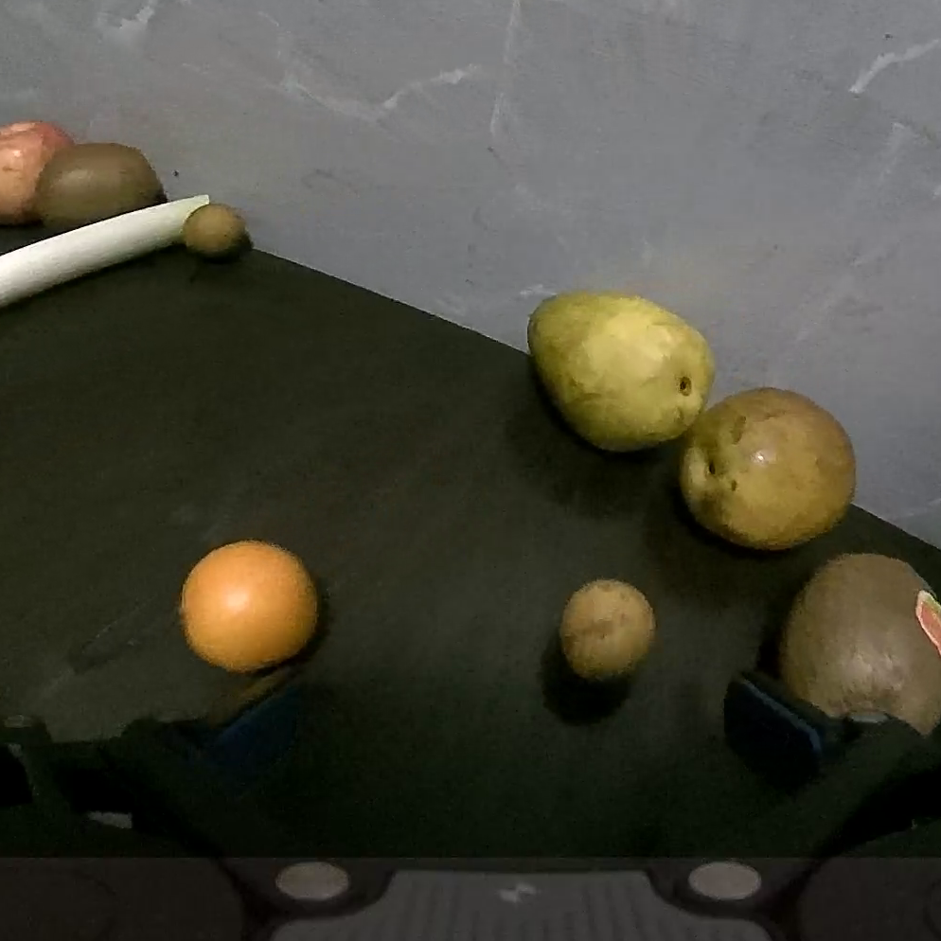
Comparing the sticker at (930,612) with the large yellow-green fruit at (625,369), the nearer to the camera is the sticker.
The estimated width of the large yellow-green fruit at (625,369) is 6.2 centimeters.
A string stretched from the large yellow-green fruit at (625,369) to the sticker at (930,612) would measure 12.3 centimeters.
